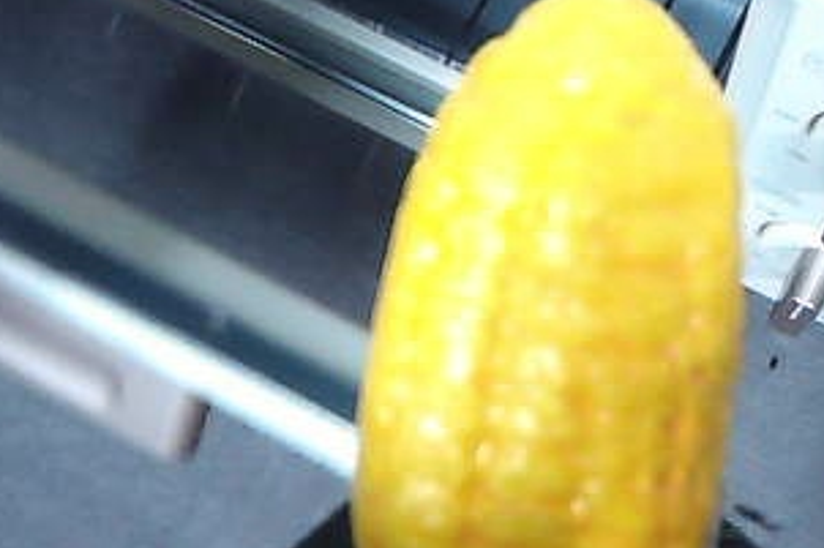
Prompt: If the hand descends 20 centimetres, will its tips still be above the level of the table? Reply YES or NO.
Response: YES

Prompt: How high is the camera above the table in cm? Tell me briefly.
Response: It's 40 centimetres up.

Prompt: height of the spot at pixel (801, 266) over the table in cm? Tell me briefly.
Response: It's 9 centimetres up.

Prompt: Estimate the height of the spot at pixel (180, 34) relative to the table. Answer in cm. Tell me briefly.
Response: Its height is 0 centimetres.

